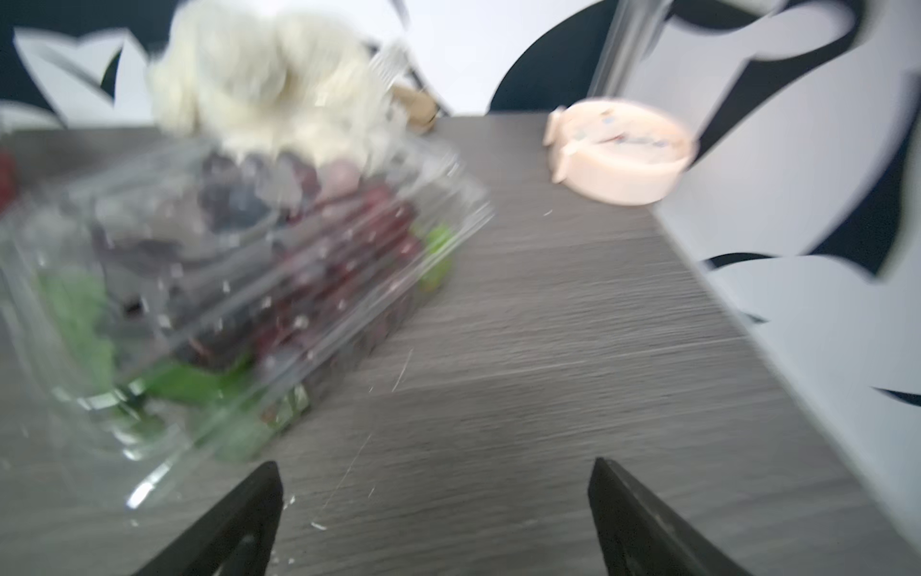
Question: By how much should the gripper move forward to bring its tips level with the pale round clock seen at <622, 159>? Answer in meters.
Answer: That'd be 0.247 meters.

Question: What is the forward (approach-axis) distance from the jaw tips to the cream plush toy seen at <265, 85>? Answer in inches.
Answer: Approximately 7.0 inches.

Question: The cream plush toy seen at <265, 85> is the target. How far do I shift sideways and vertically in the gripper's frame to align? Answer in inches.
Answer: To center the cream plush toy seen at <265, 85> on the tool axis, the gripper moves 4.6 inches to the left and 4.2 inches up.

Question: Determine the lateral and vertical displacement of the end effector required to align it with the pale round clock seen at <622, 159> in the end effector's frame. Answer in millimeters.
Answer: It's 158 millimeters to the right and 58 millimeters up.

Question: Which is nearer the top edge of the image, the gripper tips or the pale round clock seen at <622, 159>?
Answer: The pale round clock seen at <622, 159> is nearer the top of the image than the gripper tips.

